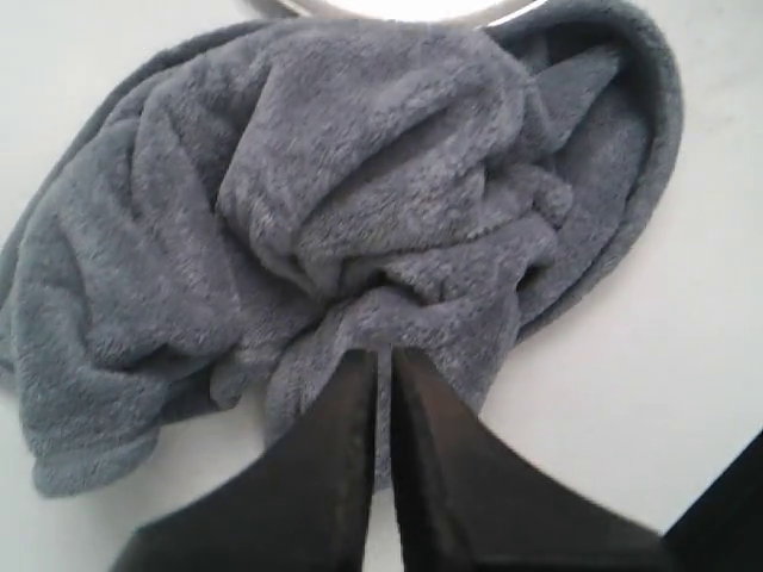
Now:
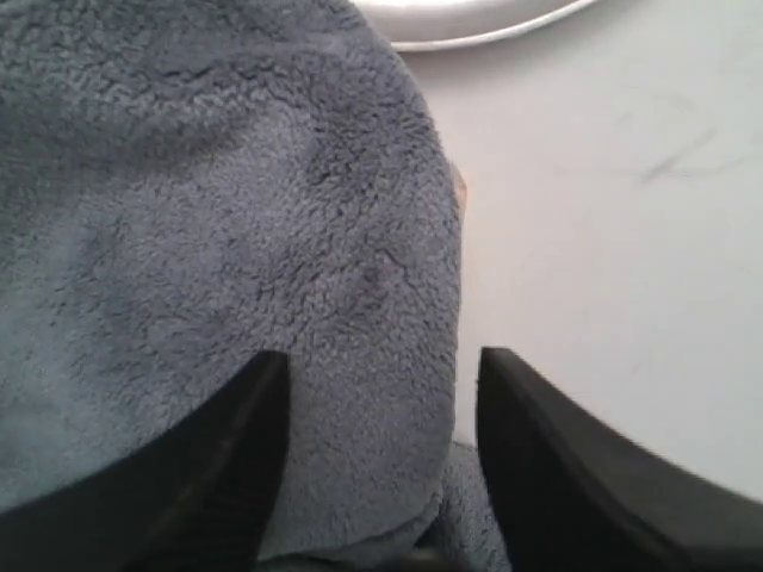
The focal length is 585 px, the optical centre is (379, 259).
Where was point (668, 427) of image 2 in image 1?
[615, 304]
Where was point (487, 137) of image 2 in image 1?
hidden
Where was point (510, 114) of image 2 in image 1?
hidden
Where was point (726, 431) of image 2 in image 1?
[659, 305]
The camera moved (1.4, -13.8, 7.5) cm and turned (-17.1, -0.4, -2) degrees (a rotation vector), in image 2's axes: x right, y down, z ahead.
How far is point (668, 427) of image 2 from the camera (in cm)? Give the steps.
Same point in image 1: (615, 304)
Lens distortion: small
With the camera's turn undone = (615, 304) rotated by (17.1, 0.4, 2) degrees = (626, 136)
Parallax in y = 136 − 427 = -291 px
Pixels from centre = 136 − 259 = -123 px
Depth = (focal length × move down − pixels from centre × move ahead) / parallax = (585 × (-13.8) − (-123) × 7.5) / (-291) = (-8073 − (-922.5)) / (-291) = -7150.5 / (-291) = 24.6 cm
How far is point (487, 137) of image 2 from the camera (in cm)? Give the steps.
Same point in image 1: hidden, so can't triangulate
Depth by eye ≈ 22.3 cm
